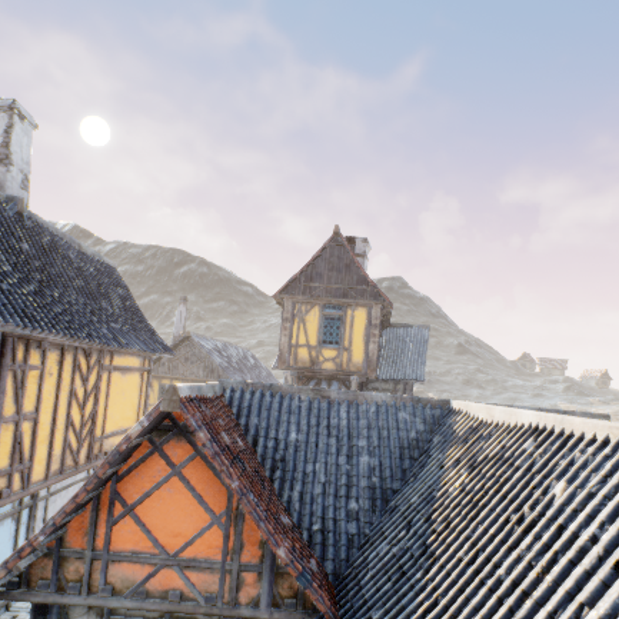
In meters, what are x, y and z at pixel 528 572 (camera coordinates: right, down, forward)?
(1.85, 2.23, 3.64)

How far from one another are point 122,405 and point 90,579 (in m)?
7.18

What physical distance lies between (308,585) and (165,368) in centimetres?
2636

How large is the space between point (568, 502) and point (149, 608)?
5380mm

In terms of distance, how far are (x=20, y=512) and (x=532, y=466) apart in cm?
966

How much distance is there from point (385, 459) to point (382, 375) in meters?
14.6

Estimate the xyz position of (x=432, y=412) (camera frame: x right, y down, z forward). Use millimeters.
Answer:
(2396, 2037, 8699)

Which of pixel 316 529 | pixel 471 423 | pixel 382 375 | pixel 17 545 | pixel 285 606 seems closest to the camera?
pixel 285 606

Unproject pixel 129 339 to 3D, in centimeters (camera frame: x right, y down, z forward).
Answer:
(-478, 86, 1220)

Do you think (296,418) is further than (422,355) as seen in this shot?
No

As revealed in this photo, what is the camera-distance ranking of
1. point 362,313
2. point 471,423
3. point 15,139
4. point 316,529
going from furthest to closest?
point 362,313 > point 15,139 > point 471,423 > point 316,529

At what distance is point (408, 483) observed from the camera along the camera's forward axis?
24.1ft

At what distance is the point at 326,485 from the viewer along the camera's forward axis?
7.46 metres

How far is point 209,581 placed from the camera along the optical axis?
595 centimetres

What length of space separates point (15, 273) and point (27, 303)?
987mm

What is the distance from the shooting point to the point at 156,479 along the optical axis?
20.2 ft

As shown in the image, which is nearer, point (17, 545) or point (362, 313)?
point (17, 545)

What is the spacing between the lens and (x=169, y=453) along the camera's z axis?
20.4ft

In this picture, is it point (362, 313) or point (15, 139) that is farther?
point (362, 313)

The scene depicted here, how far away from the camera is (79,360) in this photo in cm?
1002

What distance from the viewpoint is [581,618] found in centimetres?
291

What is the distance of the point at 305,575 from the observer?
5388 mm

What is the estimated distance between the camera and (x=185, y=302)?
36199mm
